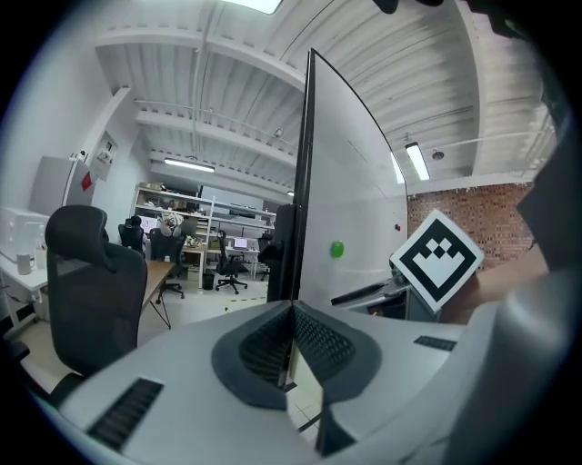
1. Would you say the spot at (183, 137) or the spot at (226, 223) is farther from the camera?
spot at (226, 223)
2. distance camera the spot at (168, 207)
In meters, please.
2.89
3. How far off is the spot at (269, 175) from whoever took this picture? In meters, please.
4.07
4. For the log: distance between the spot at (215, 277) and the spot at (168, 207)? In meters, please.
2.27
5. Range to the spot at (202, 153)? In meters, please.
2.86
